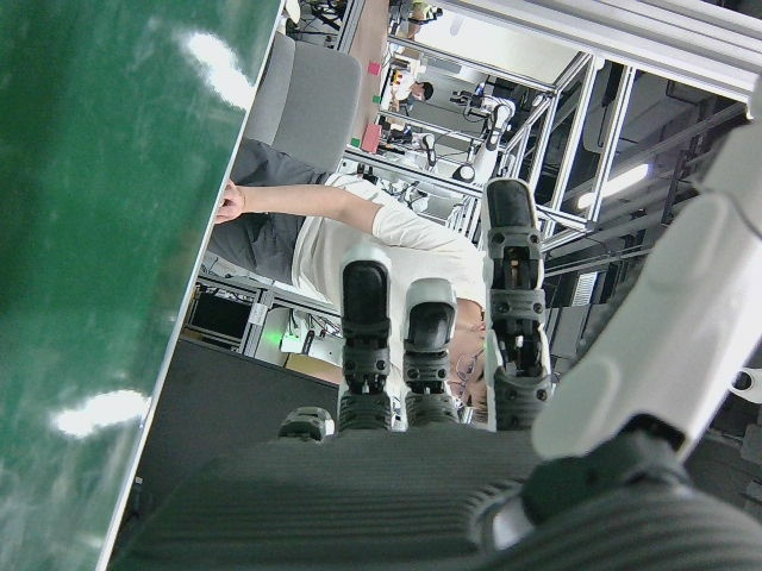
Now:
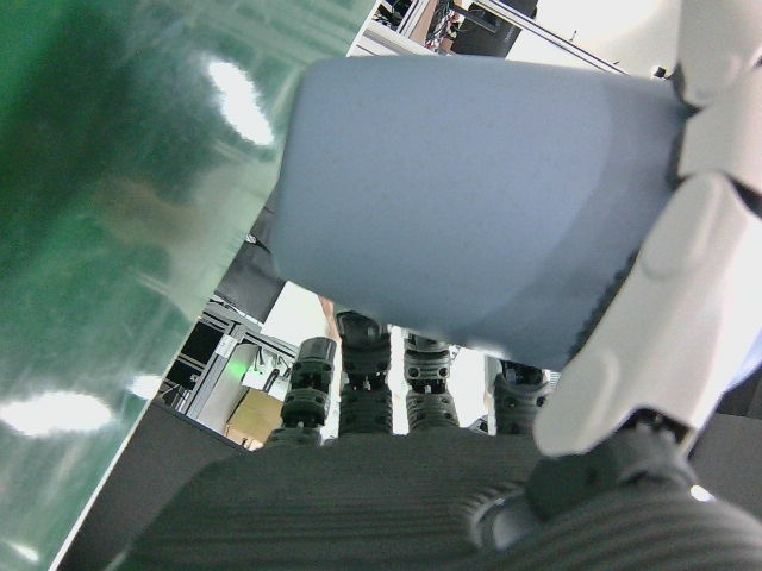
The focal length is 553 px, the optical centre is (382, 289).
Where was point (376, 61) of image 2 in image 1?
out of view
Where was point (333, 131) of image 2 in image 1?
out of view
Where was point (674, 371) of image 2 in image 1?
moved
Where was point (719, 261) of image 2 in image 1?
moved
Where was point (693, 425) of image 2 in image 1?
on the gripper
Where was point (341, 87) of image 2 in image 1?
out of view
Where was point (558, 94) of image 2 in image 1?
out of view
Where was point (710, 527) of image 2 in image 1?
on the gripper
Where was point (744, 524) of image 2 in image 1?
on the gripper
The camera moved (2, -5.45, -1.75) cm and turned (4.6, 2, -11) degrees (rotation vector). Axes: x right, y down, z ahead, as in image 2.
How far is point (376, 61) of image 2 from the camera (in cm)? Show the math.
Match in image 1: out of view, so can't triangulate
Depth ≈ 10.8 cm
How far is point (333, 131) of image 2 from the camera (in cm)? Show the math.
Match in image 1: out of view, so can't triangulate
Depth ≈ 10.6 cm
